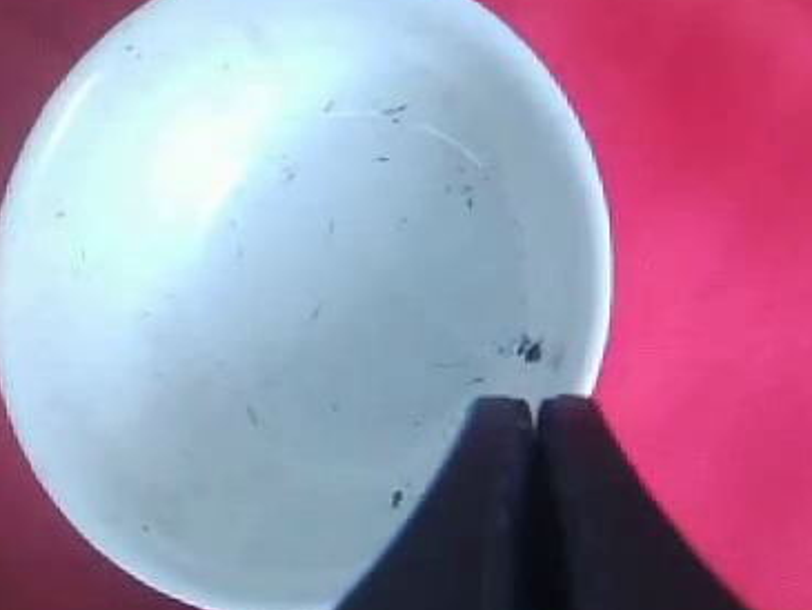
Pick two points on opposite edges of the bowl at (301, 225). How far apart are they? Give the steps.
Real span ≈ 12.7 cm
Edge pixels: (37, 476), (533, 56)
Apparent span = √((533 − 37)² + (476 − 56)²) = 650 px
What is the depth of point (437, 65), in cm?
23.8
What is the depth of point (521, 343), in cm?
24.9
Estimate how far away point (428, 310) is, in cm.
25.5
